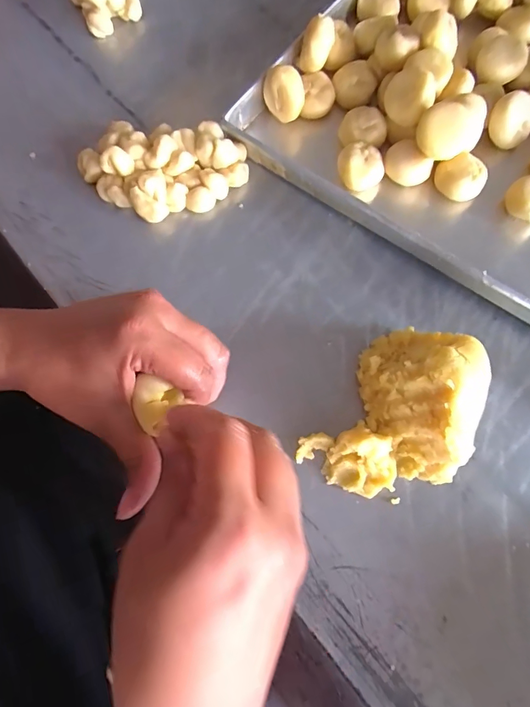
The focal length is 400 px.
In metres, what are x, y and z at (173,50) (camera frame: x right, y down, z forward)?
(-0.090, -0.298, 0.400)

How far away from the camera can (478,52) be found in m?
0.351

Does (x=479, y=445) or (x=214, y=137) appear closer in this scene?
(x=479, y=445)

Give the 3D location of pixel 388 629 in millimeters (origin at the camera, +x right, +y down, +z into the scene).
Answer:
(77, 172, 242)

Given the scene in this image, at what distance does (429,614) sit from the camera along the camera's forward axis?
24.3 centimetres

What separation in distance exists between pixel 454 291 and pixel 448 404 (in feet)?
0.400

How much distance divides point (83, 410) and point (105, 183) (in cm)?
20.1

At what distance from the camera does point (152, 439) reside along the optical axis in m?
0.239

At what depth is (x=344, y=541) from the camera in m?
0.257

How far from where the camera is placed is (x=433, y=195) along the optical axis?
0.344m

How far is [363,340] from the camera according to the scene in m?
0.302

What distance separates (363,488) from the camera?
263mm

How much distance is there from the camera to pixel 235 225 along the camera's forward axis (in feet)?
1.112

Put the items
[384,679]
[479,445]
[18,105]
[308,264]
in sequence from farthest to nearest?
[18,105] → [308,264] → [479,445] → [384,679]

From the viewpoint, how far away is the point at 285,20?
1.350ft

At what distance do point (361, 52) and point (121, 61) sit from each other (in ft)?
0.764

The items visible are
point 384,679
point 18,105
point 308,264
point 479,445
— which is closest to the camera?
point 384,679

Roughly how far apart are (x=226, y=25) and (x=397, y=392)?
0.407 m

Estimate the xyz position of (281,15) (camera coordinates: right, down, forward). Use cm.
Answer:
(1.7, -34.1, 41.0)

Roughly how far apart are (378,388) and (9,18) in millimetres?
513

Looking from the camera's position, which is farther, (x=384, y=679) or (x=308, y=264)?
(x=308, y=264)

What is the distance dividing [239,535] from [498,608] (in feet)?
0.668

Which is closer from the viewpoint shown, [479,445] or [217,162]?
[479,445]
